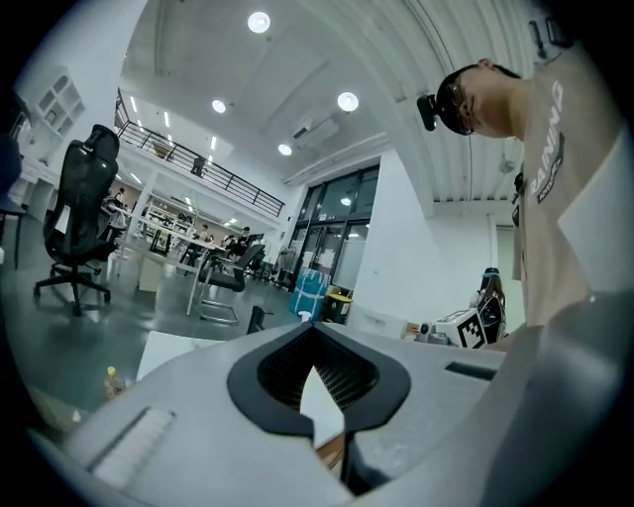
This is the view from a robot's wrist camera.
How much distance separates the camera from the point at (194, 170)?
4.27 metres
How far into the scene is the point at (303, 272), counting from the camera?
2.78 metres
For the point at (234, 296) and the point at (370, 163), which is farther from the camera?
the point at (370, 163)
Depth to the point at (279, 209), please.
6.76 metres
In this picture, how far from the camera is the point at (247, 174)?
5.81 metres
